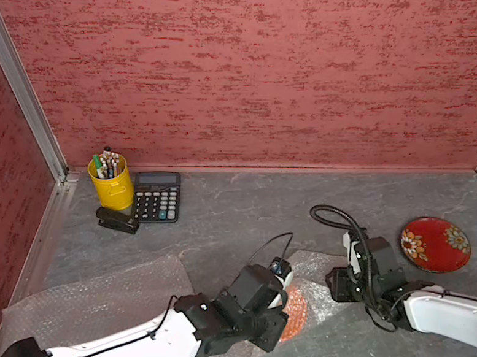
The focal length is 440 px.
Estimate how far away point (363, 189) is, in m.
1.20
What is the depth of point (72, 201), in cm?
116.5
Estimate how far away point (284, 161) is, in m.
1.26
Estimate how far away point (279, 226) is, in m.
1.12
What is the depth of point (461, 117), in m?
1.12
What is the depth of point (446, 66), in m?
1.02
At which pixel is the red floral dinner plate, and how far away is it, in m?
(436, 245), 1.070 m
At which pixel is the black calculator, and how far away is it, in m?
(156, 197), 1.141 m
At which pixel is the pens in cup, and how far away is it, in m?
(107, 164), 1.011 m
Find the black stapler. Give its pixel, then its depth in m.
(121, 222), 1.083 m
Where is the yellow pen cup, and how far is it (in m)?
(114, 194), 1.086 m
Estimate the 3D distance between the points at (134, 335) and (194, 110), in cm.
70.7
